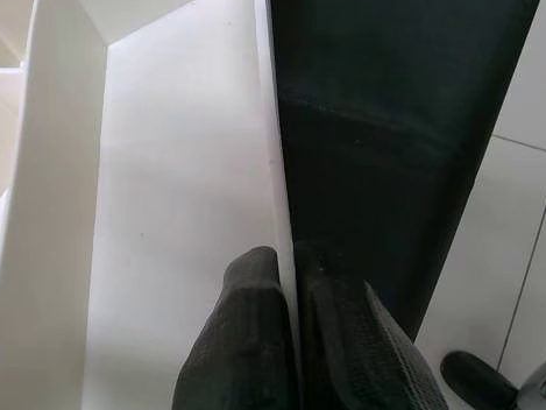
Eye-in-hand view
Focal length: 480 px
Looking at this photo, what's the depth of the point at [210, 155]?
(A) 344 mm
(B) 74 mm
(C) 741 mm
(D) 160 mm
D
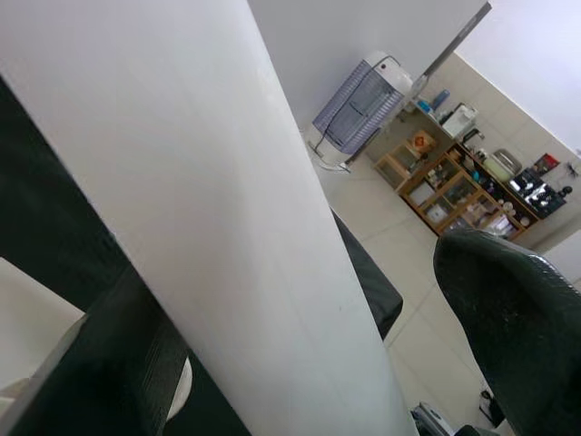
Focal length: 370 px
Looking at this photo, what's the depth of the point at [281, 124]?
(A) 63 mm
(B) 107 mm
A
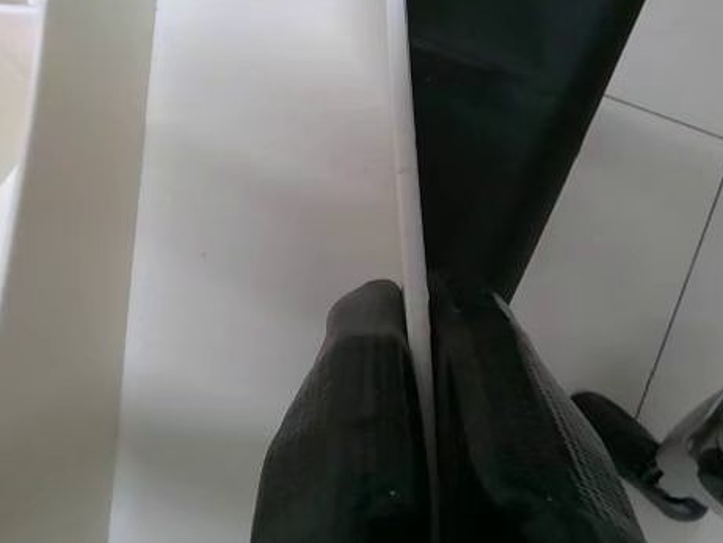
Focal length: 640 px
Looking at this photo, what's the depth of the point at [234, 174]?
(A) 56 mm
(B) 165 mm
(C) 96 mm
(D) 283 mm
B
